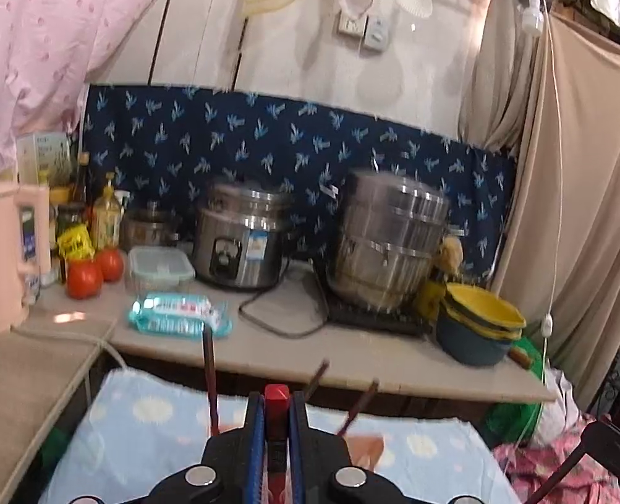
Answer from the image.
Depth to the spot at pixel (462, 29), please. Tell me briefly.

Roughly 1.200 meters.

What's the straight distance from the spot at pixel (588, 290) over to the spot at pixel (378, 141)? Tell me briefly.

Just about 0.953 meters.

What's the camera depth reading for the spot at pixel (245, 283)? Tell me briefly.

Looks like 0.948 meters.

Is it the case that the spot at pixel (68, 92) is closer to the camera than the spot at pixel (378, 141)?

Yes

